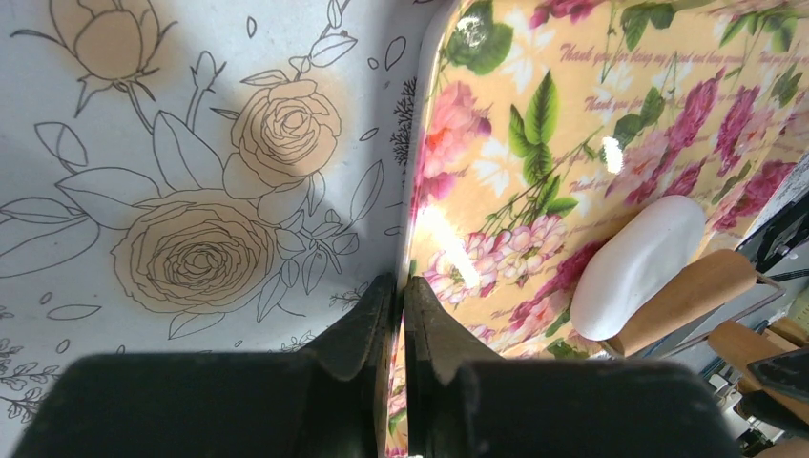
| sideways offset of the wooden handle at 720,276 from fingertips (mm; use signs: + is right) | +202 |
| tool tip to the wooden handle at 720,276 along axis (mm) | 64 |
| finger-to-smooth white dough gap (mm) | 125 |
